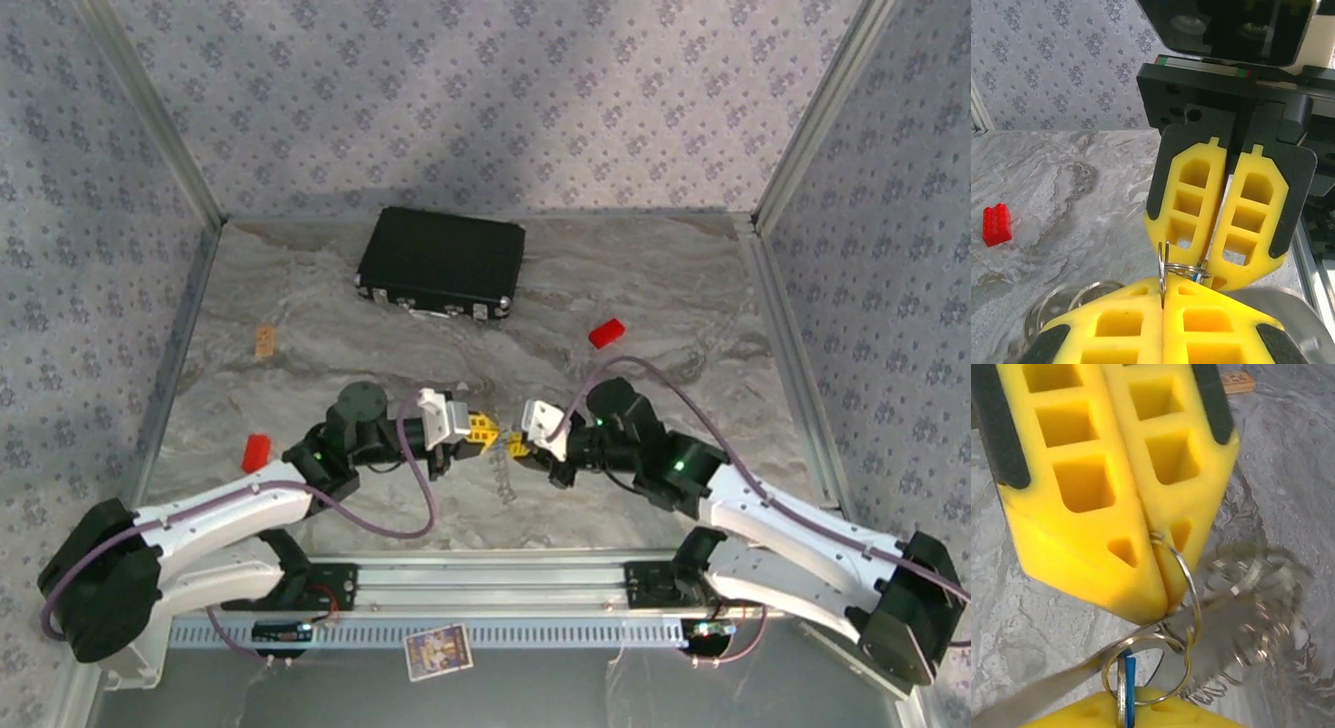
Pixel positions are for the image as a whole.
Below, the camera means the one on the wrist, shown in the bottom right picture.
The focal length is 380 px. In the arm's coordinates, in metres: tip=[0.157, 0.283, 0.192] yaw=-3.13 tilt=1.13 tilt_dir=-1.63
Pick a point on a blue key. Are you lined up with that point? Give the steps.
Blue key: at (1130, 686)
Where the gripper would land, going straight down: (1126, 708)
Offset right in the picture ≈ -0.002 m
Offset up in the picture ≈ -0.001 m
Picture right, in the arm's axes = (cos(yaw), sin(yaw)) = (cos(-3.13), sin(-3.13)) = (-1.000, -0.012)
Picture up, in the arm's axes = (-sin(yaw), cos(yaw)) = (0.012, -1.000)
Move = offset right × picture right + offset up × picture up = -0.002 × (-1.000, -0.012) + (-0.001) × (0.012, -1.000) = (0.002, 0.001) m
New position = tip + move = (0.157, 0.283) + (0.002, 0.001) = (0.159, 0.284) m
Length of the move = √(0.002² + 0.001²) = 0.002 m
Lined up (within 0.02 m)? 0.002 < 0.02, so yes
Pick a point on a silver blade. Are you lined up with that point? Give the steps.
Silver blade: at (1003, 710)
Where the gripper would land, going straight down: (1126, 708)
Offset right in the picture ≈ -0.057 m
Offset up in the picture ≈ 0.053 m
Picture right, in the arm's axes = (cos(yaw), sin(yaw)) = (cos(-3.13), sin(-3.13)) = (-1.000, -0.012)
Picture up, in the arm's axes = (-sin(yaw), cos(yaw)) = (0.012, -1.000)
Move = offset right × picture right + offset up × picture up = -0.057 × (-1.000, -0.012) + 0.053 × (0.012, -1.000) = (0.058, -0.052) m
New position = tip + move = (0.157, 0.283) + (0.058, -0.052) = (0.215, 0.231) m
Length of the move = √(0.058² + (-0.052)²) = 0.078 m
Lined up (within 0.02 m)? 0.078 ≥ 0.02, so no
